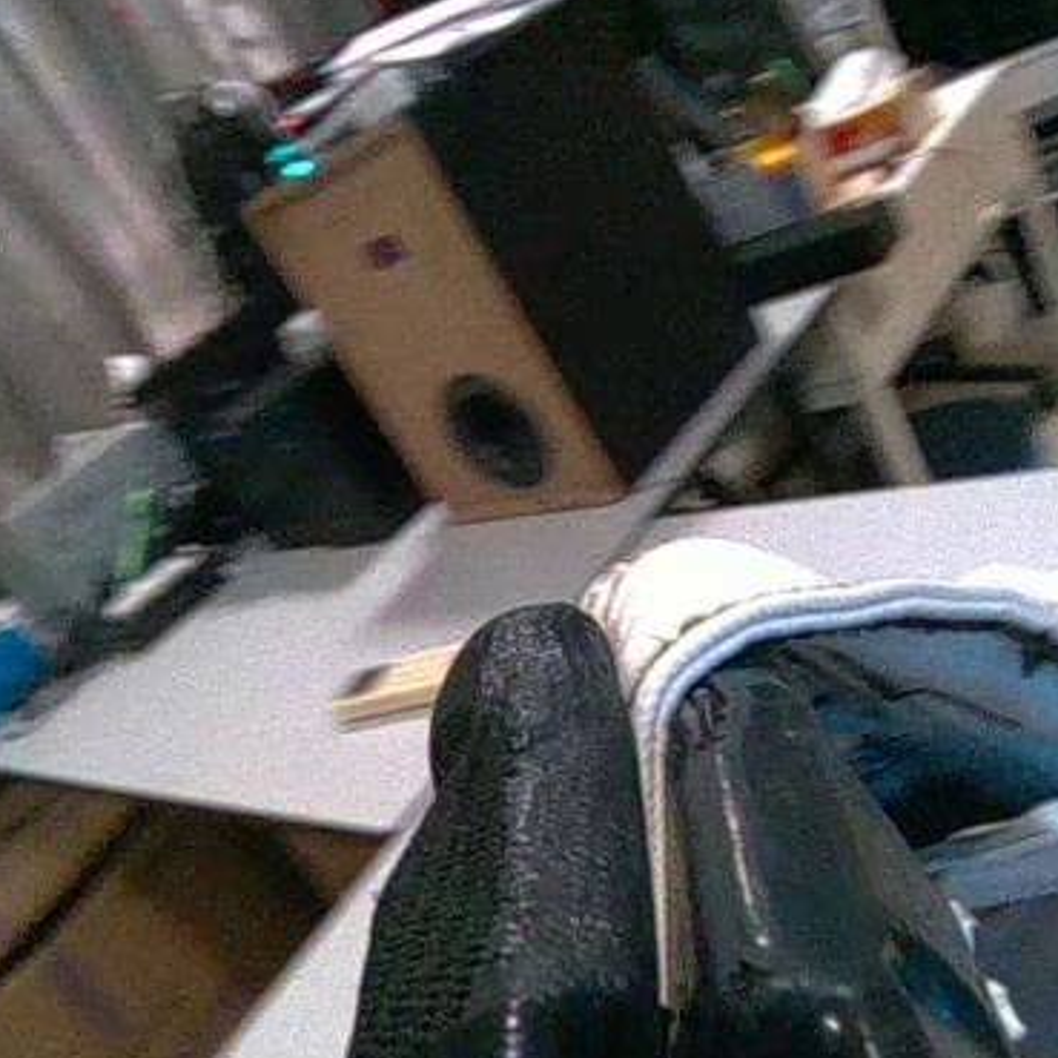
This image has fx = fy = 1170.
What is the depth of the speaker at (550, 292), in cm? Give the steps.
Actual size ≈ 31.2 cm
Edges: (420, 95), (655, 451)
Size in pixels = √((655 - 420)² + (451 - 95)²) = 427 px
Depth = focal length × actual size / size in pixels = 1170 × 31.2 / 427 = 85.5 cm
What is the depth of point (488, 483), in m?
0.968
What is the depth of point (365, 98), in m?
0.818
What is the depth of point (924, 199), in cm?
116.6
